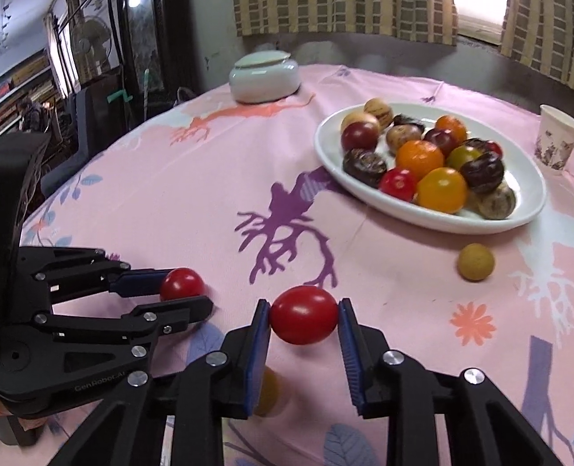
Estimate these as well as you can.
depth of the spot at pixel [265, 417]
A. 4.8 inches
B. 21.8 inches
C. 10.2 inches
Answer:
A
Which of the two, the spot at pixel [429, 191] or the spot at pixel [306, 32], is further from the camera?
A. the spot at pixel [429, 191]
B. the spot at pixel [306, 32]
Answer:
B
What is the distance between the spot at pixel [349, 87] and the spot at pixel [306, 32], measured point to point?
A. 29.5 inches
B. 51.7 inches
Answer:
A
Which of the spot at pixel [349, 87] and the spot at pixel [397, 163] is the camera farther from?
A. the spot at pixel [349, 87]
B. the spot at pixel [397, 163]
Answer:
A
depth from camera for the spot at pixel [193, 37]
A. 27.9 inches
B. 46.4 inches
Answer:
B
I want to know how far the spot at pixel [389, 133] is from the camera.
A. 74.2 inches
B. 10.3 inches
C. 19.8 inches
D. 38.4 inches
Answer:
B
